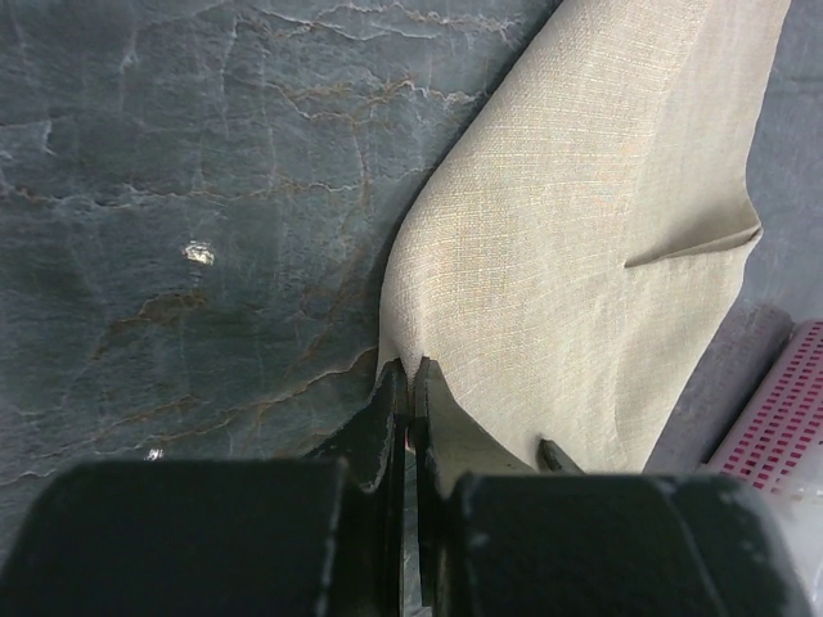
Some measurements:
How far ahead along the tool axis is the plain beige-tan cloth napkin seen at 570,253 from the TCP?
The axial distance from the jaws to the plain beige-tan cloth napkin seen at 570,253 is 7.1 centimeters.

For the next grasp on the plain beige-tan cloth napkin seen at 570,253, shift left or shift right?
With respect to the fingers, the plain beige-tan cloth napkin seen at 570,253 is located on the right.

